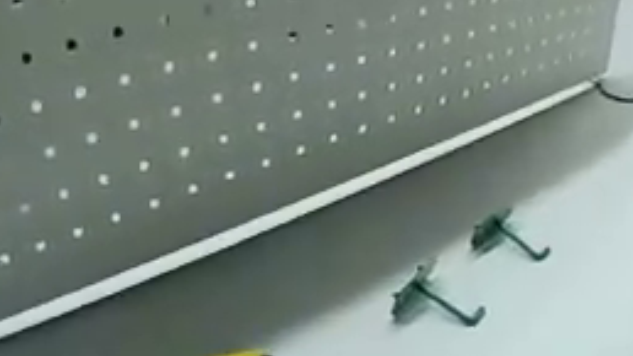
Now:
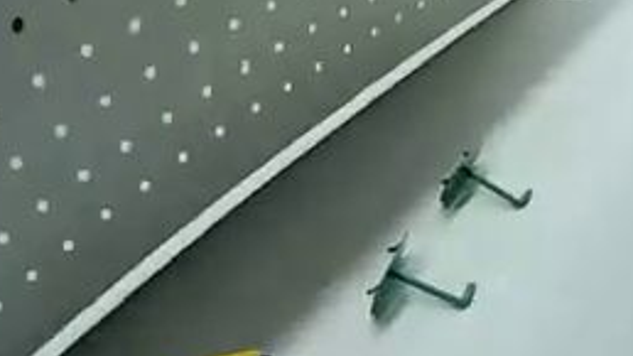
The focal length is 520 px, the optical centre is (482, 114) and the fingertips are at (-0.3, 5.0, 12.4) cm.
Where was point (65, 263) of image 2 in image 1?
[109, 231]
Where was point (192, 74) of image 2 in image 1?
[251, 109]
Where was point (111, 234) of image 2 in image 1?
[154, 220]
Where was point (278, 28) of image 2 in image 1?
[333, 87]
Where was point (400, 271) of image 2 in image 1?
[425, 286]
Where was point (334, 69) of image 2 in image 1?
[377, 135]
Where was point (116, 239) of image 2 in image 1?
[158, 225]
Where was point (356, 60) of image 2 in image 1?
[398, 130]
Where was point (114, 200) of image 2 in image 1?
[163, 193]
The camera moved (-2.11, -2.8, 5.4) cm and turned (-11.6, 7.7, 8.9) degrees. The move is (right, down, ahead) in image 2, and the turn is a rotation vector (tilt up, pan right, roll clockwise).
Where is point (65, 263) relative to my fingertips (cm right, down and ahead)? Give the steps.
Match in image 1: (109, 231)
Lens distortion: too large to triangulate
Depth by eye ≈ 18.1 cm
Right of the camera ≈ -19.9 cm
Down from the camera ≈ 7.1 cm
From the fingertips = (right, down, depth) - fingertips = (-19.9, 7.1, 18.1) - (-0.3, 5.0, 12.4) = (-19.6, 2.1, 5.7) cm
Between the fingers? no
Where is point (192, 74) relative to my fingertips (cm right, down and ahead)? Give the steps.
Match in image 1: (251, 109)
Lens distortion: too large to triangulate
Depth by eye ≈ 22.6 cm
Right of the camera ≈ -14.2 cm
Down from the camera ≈ -2.0 cm
From the fingertips = (right, down, depth) - fingertips = (-14.2, -2.0, 22.6) - (-0.3, 5.0, 12.4) = (-13.9, -7.0, 10.2) cm
Between the fingers? no
